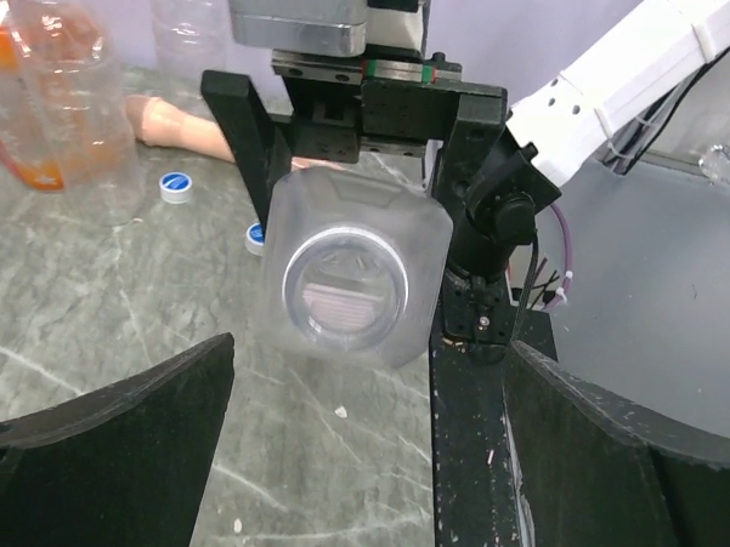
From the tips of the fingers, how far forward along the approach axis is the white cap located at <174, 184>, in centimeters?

29.3cm

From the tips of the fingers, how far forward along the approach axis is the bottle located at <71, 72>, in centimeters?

24.3cm

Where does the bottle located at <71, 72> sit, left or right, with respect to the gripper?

left

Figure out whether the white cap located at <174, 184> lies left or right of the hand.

left

